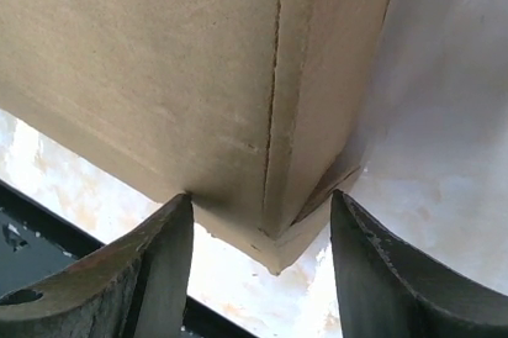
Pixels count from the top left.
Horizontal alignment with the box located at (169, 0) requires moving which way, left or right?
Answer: left
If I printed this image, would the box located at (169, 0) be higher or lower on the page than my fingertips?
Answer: higher
